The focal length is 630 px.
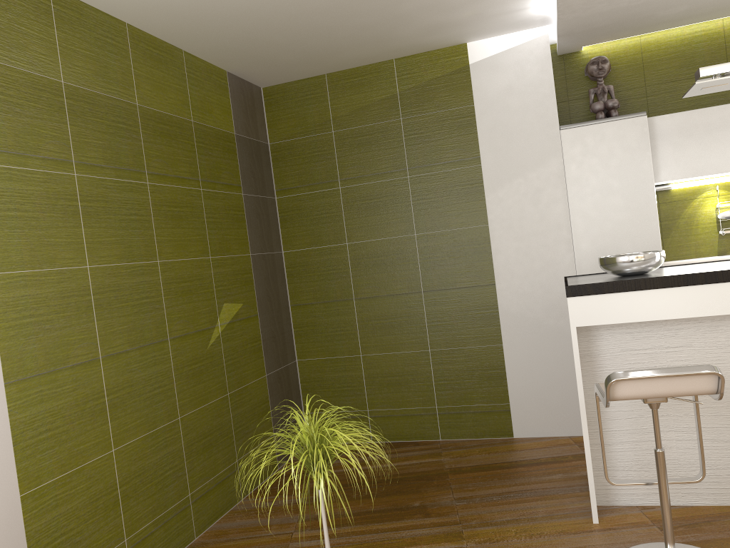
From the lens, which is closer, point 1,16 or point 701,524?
point 1,16

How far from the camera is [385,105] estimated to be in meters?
4.53

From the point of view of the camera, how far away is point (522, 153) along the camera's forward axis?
168 inches

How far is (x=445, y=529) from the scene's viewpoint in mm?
3124

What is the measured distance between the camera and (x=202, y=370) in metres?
3.61

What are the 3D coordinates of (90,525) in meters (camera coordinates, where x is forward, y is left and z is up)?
(2.68, 1.16, -1.07)

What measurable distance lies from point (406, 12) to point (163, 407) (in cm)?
256

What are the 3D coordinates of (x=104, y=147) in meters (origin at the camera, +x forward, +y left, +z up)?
(3.03, 1.25, 0.61)

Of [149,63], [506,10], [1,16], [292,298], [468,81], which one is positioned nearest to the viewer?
[1,16]

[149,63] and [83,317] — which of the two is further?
[149,63]

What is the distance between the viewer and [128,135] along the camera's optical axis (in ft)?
10.6

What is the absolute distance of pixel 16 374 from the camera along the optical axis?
2410 millimetres

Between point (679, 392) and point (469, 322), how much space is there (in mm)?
2179

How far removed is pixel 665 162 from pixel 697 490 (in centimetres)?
212

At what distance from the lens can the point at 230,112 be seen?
169 inches

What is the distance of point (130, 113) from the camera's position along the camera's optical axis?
325cm

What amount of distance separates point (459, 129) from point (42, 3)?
2636mm

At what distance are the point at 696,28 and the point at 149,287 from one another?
3.96 metres

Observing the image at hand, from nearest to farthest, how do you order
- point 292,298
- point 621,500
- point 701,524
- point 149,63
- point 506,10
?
point 701,524 < point 621,500 < point 149,63 < point 506,10 < point 292,298

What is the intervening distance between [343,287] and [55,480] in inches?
99.9

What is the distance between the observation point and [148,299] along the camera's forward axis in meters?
3.22

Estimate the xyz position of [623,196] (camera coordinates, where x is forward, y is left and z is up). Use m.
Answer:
(4.11, -1.68, 0.50)

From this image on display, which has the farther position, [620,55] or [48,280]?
[620,55]
